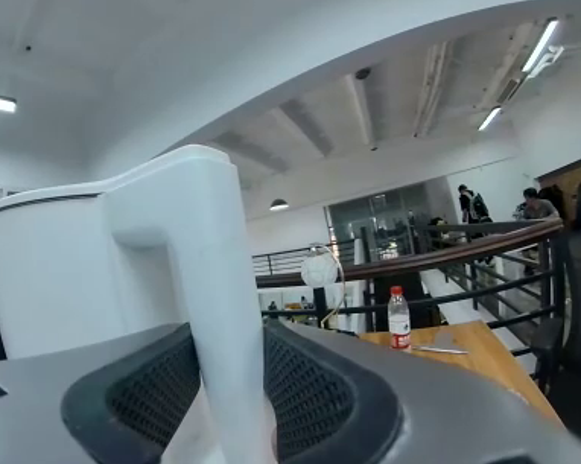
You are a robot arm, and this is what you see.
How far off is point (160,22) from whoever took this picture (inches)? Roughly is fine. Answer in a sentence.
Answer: Point (160,22) lies at roughly 66 in from the camera.
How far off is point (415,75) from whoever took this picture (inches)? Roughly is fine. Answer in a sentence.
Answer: Point (415,75) lies at roughly 141 in from the camera.
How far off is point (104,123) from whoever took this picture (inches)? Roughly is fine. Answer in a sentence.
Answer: Point (104,123) lies at roughly 90 in from the camera.
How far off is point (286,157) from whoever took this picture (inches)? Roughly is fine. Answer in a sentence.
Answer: Point (286,157) lies at roughly 249 in from the camera.
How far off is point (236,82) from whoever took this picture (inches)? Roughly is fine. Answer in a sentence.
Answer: Point (236,82) lies at roughly 57 in from the camera.
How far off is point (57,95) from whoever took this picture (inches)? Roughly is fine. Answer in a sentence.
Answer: Point (57,95) lies at roughly 72 in from the camera.
